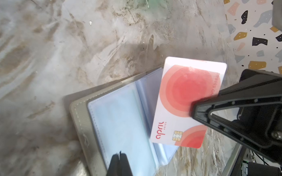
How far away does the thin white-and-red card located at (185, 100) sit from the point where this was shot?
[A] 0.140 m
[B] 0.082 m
[A] 0.140 m
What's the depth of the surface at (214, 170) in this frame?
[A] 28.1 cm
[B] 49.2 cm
[A] 28.1 cm
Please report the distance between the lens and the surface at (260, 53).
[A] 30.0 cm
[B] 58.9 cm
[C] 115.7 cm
[B] 58.9 cm
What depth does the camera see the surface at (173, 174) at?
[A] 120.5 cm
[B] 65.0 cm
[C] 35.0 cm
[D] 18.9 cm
[D] 18.9 cm
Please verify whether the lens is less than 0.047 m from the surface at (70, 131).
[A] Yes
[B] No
[B] No
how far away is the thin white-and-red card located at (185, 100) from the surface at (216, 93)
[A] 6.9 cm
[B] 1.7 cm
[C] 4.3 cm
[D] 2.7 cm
[D] 2.7 cm
